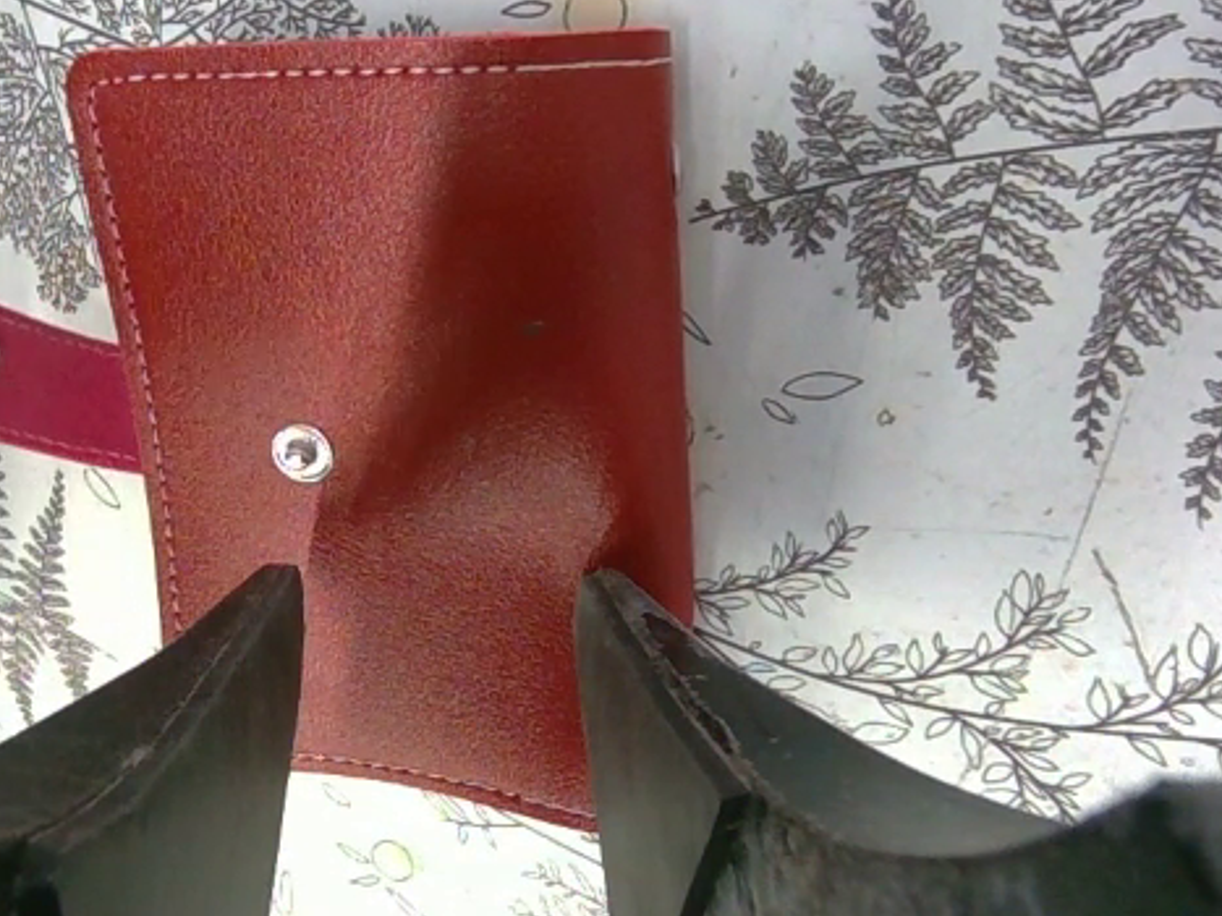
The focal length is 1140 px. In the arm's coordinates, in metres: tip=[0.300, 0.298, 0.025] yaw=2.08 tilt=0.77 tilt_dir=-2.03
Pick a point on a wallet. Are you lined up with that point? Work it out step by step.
Wallet: pixel (383, 386)
Spot straight below the gripper: (464, 579)
Error right in the picture ≈ -0.008 m
Error up in the picture ≈ 0.027 m
Picture right, in the arm's axes = (cos(yaw), sin(yaw)) = (cos(2.08), sin(2.08)) = (-0.487, 0.873)
Picture up, in the arm's axes = (-sin(yaw), cos(yaw)) = (-0.873, -0.487)
Move = error right × picture right + error up × picture up = -0.008 × (-0.487, 0.873) + 0.027 × (-0.873, -0.487) = (-0.020, -0.020) m
New position = tip + move = (0.300, 0.298) + (-0.020, -0.020) = (0.280, 0.278) m
Distance to move = √((-0.020)² + (-0.020)²) = 0.028 m
Lined up (within 0.02 m)? 0.028 ≥ 0.02, so no
